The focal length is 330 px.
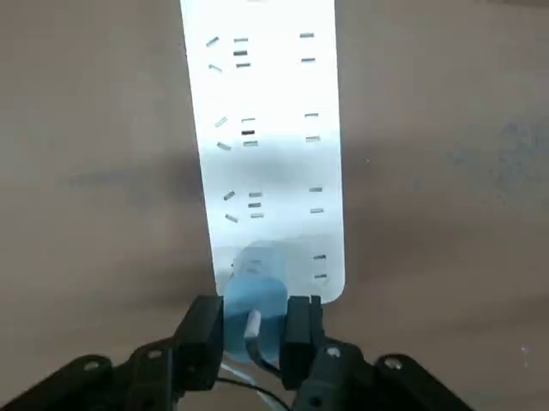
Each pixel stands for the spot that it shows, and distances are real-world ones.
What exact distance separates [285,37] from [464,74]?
11.5cm

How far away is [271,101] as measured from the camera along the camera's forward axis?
7.12 inches

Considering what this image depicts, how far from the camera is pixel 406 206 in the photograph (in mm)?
220

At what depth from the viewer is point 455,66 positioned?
0.659 ft

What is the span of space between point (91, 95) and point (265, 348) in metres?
0.176

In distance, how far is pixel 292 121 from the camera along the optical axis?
183mm

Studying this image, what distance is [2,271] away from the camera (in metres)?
0.220

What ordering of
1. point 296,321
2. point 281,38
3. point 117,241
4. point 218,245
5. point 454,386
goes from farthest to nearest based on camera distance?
point 454,386, point 117,241, point 218,245, point 281,38, point 296,321

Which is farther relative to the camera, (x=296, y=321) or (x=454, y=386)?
(x=454, y=386)

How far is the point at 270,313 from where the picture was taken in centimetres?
13.3

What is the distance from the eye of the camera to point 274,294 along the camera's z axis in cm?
13.3

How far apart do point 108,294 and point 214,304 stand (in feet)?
0.442

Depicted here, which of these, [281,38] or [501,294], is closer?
[281,38]

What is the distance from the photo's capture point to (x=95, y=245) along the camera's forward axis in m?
0.218

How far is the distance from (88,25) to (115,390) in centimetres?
19.4

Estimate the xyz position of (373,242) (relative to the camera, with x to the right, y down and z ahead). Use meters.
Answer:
(0.065, 0.023, 0.225)

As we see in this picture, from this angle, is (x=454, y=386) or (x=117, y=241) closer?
(x=117, y=241)

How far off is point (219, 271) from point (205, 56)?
0.400 ft

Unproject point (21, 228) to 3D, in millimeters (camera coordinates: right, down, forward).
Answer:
(-166, 12, 214)

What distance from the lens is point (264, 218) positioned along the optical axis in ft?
0.637

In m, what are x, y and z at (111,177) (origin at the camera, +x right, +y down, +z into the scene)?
(-0.104, -0.020, 0.209)

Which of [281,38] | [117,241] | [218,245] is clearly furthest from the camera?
[117,241]
